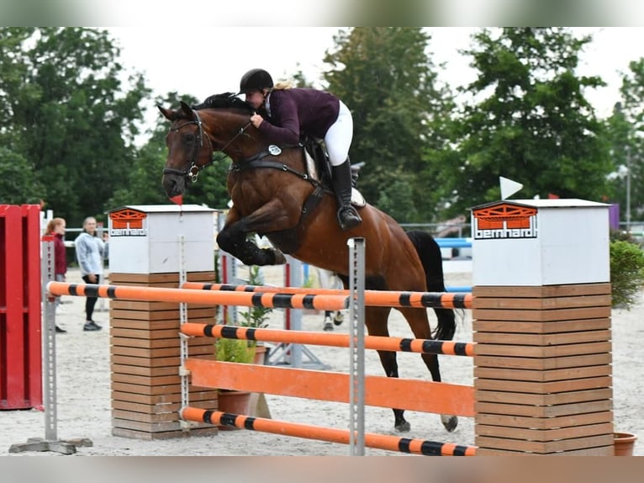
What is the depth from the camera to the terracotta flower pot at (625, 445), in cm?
792.9
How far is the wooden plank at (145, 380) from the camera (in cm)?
1079.1
